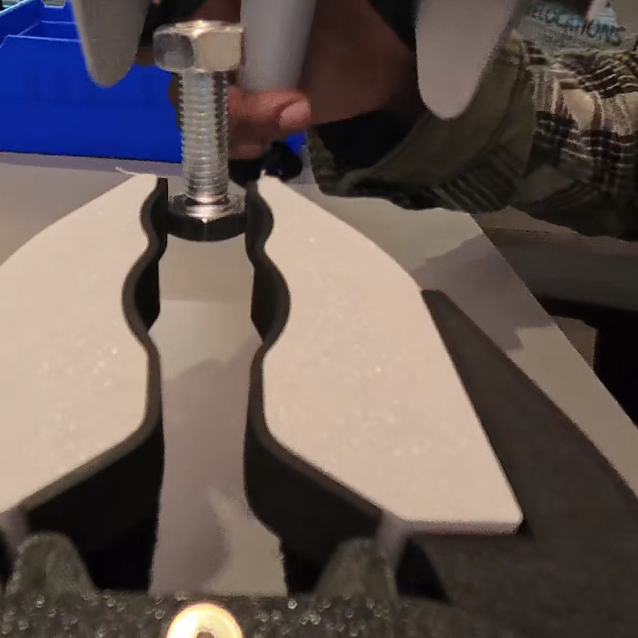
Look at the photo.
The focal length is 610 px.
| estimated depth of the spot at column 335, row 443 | 7.5 cm |
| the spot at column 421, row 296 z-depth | 9.8 cm |
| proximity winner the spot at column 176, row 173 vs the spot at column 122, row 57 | The spot at column 122, row 57 |
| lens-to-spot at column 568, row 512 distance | 7.4 cm |
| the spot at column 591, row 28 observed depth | 341.9 cm |
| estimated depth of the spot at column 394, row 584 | 6.5 cm |
